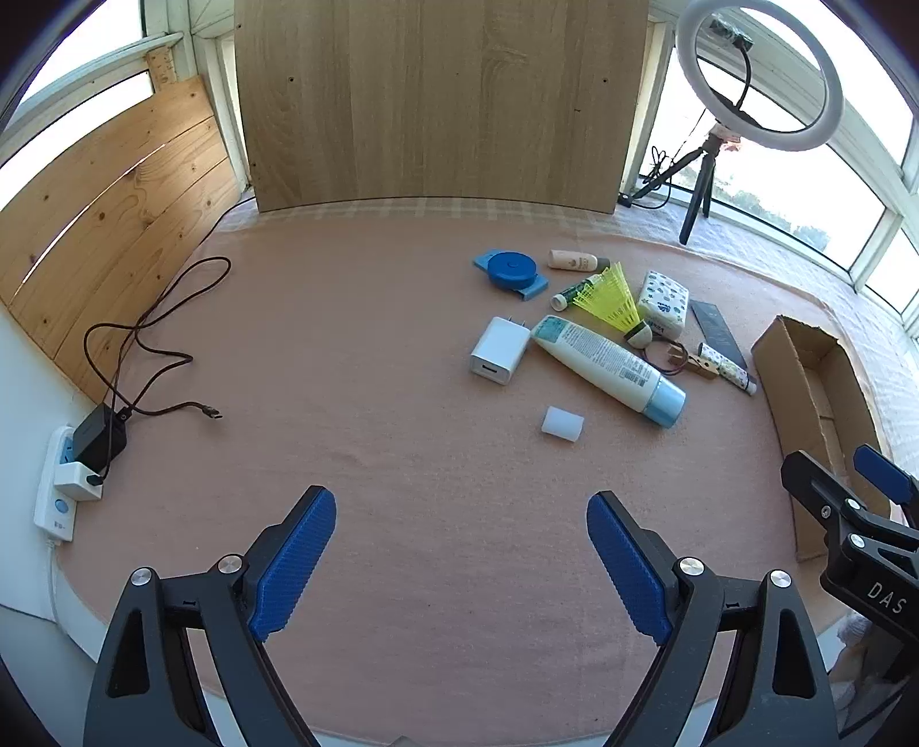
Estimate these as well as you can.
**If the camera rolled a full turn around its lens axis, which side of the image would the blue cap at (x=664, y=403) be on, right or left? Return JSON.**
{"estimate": "right"}

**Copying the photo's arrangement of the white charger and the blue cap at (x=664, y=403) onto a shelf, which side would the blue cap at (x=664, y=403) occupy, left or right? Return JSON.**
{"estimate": "right"}

